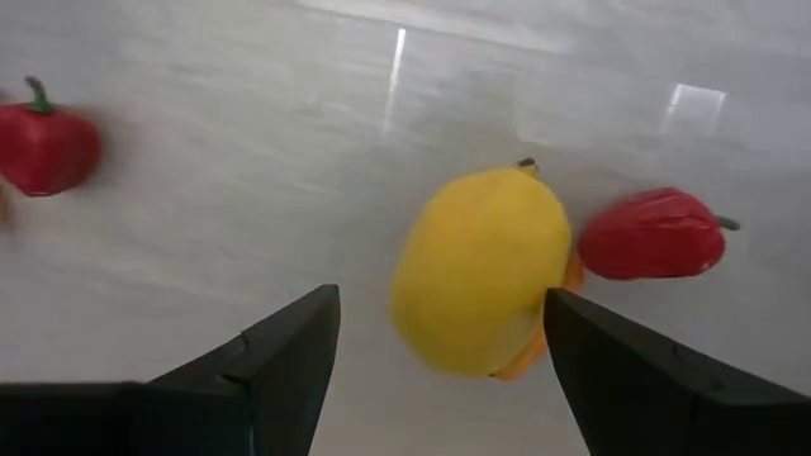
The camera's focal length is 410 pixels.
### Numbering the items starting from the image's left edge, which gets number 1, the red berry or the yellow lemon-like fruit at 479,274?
the yellow lemon-like fruit

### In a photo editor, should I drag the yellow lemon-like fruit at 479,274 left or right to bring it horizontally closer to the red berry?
right

